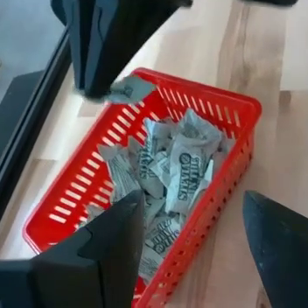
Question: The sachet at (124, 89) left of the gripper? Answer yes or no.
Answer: Yes.

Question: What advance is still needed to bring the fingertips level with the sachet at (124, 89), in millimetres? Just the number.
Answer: 102

